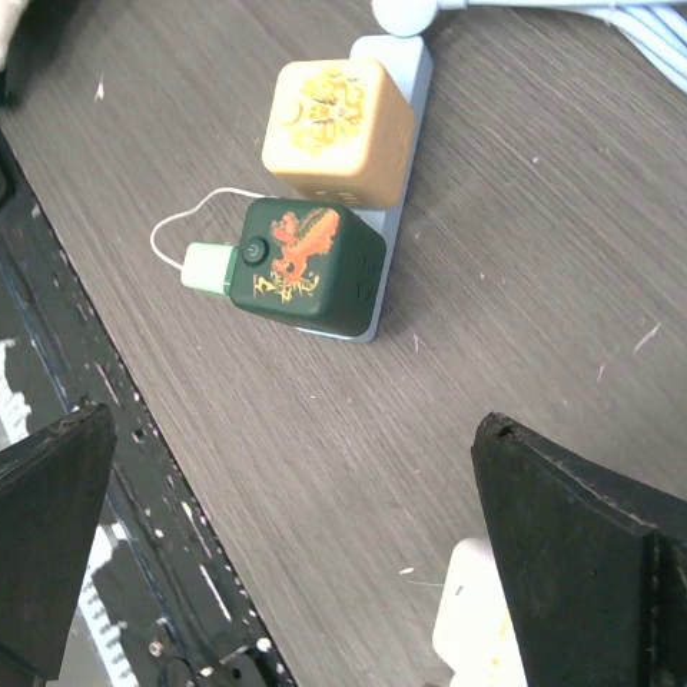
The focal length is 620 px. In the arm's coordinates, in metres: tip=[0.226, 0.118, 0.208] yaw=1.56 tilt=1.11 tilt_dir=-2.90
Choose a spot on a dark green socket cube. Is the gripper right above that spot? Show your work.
Dark green socket cube: pixel (312, 251)
Spot straight below the gripper: (468, 445)
Error right in the image ~ -0.048 m
Error up in the image ~ 0.087 m
Image right, in the arm's axes = (cos(yaw), sin(yaw)) = (cos(1.56), sin(1.56)) = (0.011, 1.000)
Image up, in the arm's axes = (-sin(yaw), cos(yaw)) = (-1.000, 0.011)
Move = error right * image right + error up * image up = -0.048 * (0.011, 1.000) + 0.087 * (-1.000, 0.011) = (-0.088, -0.047) m
Target = tip + move = (0.226, 0.118) + (-0.088, -0.047) = (0.138, 0.071) m
Length of the move = sqrt((-0.088)**2 + (-0.047)**2) = 0.100 m
Lined up (within 0.02 m)? 0.100 >= 0.02, so no
